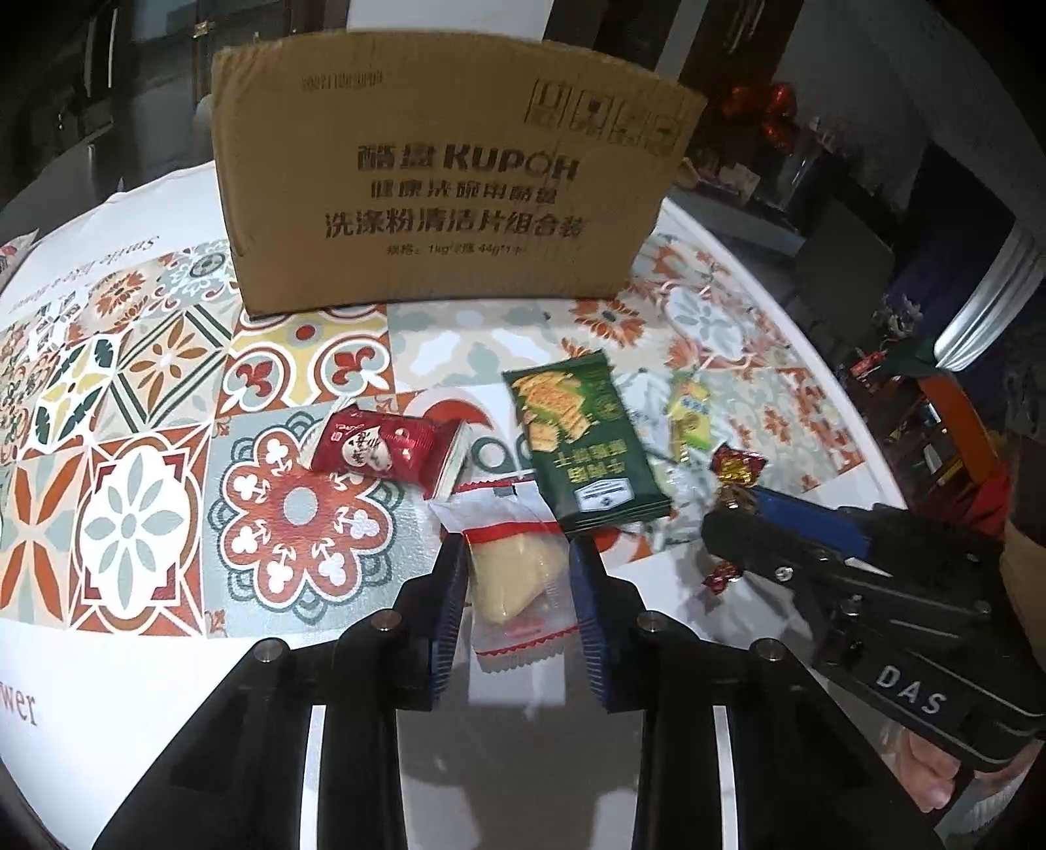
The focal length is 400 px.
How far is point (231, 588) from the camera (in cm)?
11.5
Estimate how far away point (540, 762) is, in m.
0.108
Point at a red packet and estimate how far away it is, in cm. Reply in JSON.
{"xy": [412, 450], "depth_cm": 14.0}
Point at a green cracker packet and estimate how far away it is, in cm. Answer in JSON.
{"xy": [593, 473], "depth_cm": 15.6}
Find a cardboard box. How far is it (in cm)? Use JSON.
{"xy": [386, 167], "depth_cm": 13.8}
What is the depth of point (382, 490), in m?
0.152
